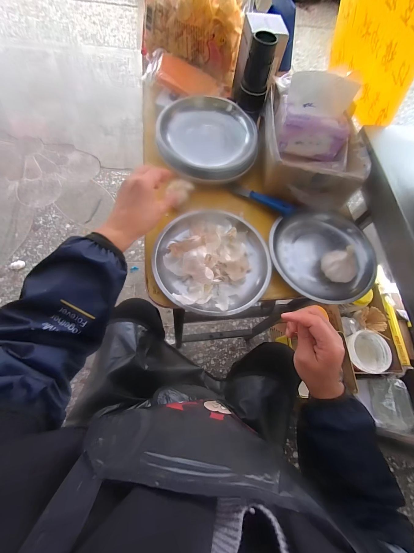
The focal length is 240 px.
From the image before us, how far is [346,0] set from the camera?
0.462 m

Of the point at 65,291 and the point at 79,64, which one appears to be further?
the point at 79,64

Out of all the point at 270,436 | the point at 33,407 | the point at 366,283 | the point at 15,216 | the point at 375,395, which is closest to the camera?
the point at 33,407

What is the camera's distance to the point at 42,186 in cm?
122.5

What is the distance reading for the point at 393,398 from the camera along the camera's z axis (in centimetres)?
71.9

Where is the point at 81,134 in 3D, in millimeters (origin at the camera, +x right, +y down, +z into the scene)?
(-726, -820, 1381)

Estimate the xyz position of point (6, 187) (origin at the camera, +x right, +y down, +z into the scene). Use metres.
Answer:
(-0.992, -0.441, 1.181)

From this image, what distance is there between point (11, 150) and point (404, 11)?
1.697 metres

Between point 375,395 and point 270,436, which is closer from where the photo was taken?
point 270,436

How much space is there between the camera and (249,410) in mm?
507

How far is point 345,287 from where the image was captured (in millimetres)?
395

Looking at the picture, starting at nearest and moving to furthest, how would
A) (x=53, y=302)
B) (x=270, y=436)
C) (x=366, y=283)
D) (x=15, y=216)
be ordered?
(x=53, y=302), (x=366, y=283), (x=270, y=436), (x=15, y=216)

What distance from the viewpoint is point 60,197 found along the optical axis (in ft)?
4.009

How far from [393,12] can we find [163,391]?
73.0 cm

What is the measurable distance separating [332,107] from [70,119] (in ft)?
5.150

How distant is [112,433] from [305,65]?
8.584 feet

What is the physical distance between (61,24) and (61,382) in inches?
103.17

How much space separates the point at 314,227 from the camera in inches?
17.34

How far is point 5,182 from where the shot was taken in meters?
1.202

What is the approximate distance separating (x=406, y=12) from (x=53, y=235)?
4.230 ft

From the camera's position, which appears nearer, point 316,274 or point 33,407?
point 33,407

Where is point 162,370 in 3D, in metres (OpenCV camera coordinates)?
(-0.096, 0.202, 0.513)

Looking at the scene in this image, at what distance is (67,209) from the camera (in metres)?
1.200
